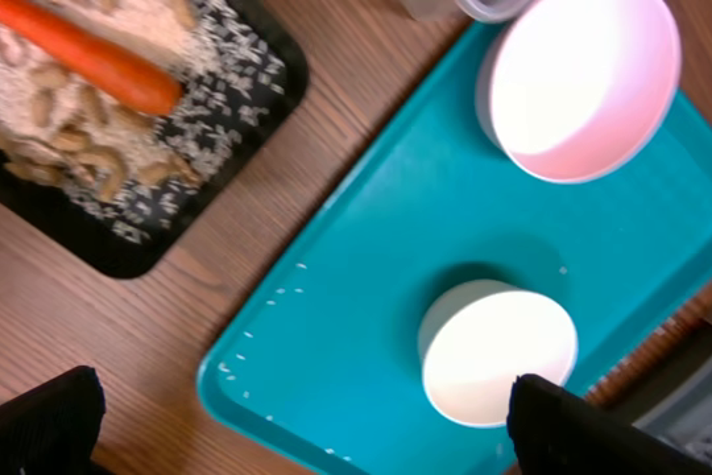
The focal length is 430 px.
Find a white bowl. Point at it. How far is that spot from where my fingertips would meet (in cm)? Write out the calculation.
Where the fingertips would meet: at (303, 390), depth ≈ 9.5 cm
White bowl: at (497, 330), depth ≈ 33.8 cm
Forward = object depth - fingertip depth = 33.8 - 9.5 = 24.3 cm
Right of the fingertips ≈ 15.1 cm
Down from the fingertips ≈ 3.9 cm
Distance = √(forward² + right² + down²) = √(24.3² + 15.1² + 3.9²) = 28.9 cm
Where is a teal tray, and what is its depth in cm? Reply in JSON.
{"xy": [435, 218], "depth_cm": 32.5}
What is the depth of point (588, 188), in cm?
33.1
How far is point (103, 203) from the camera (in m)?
0.294
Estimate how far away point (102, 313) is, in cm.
32.6
